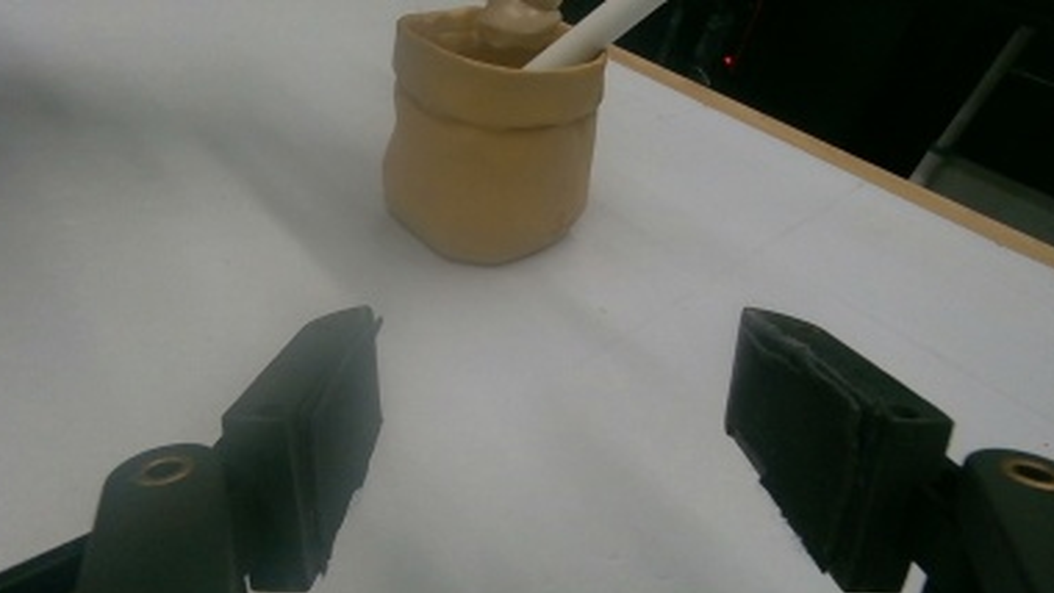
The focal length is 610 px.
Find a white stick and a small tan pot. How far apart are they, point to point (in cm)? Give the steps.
White stick: pixel (567, 51), depth: about 21.2 cm
Small tan pot: pixel (489, 153), depth: about 20.6 cm
Difference across the image: about 4.7 cm
Depth difference = 21.2 - 20.6 = 0.6 cm
Distance = sqrt(difference across the image^2 + depth difference^2) = sqrt(4.7^2 + 0.6^2) = 4.7 cm
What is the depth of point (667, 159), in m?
0.348
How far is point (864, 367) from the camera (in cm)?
8.1
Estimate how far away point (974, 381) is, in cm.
24.0
